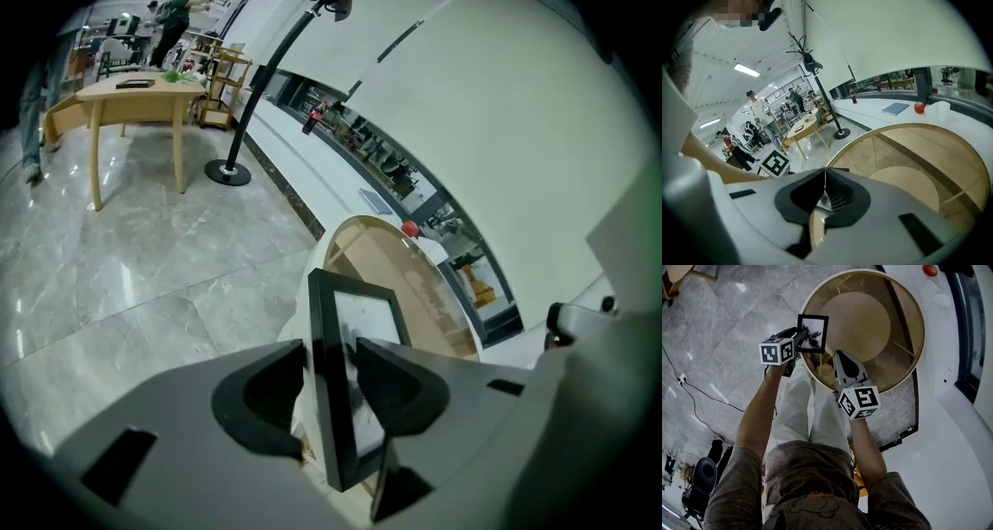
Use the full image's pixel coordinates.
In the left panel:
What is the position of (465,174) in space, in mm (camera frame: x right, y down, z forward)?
(628, -423, 537)

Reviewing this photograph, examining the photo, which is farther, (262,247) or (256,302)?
(262,247)

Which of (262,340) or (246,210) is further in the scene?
(246,210)

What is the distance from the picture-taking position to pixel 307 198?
0.89 meters

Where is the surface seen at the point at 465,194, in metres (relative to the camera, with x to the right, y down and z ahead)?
(0.633, -0.334, 0.567)

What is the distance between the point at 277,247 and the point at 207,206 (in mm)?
404

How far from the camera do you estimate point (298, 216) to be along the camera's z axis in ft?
3.19

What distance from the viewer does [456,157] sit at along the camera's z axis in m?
0.53

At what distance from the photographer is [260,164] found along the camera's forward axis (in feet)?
3.50

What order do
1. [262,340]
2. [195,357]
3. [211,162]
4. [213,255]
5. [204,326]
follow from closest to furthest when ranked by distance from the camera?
[195,357]
[204,326]
[262,340]
[213,255]
[211,162]

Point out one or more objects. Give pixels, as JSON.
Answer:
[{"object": "wooden table", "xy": [135, 99]}]

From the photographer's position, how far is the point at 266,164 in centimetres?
102.9

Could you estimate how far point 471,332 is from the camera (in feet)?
1.33

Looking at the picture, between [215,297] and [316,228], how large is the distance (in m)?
0.64

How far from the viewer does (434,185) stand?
689 millimetres

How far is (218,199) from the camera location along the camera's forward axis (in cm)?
67.4

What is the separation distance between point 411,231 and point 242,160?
1.26 meters

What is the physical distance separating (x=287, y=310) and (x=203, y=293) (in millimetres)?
309
